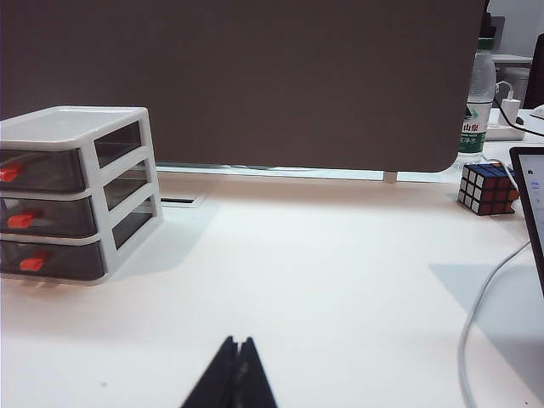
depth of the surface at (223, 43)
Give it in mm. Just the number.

603

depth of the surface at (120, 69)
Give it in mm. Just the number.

652

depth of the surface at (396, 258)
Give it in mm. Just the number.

456

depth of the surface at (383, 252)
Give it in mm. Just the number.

470

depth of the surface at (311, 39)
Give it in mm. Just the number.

579

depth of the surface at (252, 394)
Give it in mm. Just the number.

77

